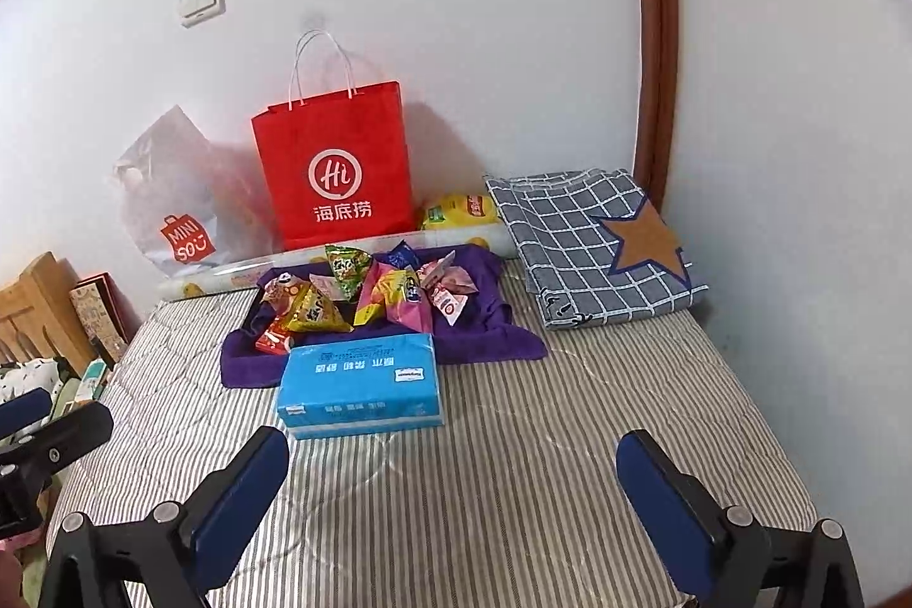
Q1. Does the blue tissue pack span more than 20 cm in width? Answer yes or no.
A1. No

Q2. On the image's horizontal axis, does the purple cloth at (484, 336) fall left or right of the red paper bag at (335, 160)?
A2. Right

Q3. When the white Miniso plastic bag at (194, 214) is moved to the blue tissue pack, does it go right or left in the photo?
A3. Right

